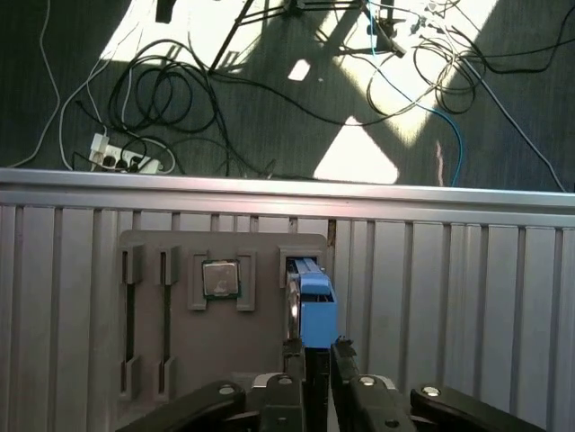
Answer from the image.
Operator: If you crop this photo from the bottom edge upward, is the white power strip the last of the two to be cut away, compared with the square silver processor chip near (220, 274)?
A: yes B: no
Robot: A
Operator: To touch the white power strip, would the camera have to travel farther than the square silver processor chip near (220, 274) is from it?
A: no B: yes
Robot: B
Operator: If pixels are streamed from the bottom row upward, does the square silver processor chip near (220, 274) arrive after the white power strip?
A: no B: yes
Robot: A
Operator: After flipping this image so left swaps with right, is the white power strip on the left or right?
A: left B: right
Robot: B
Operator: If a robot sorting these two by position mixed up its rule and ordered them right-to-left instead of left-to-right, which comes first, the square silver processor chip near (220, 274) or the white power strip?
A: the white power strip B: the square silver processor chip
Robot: B
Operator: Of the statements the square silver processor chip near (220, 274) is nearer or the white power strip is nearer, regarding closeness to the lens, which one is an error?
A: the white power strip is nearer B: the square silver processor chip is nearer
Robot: A
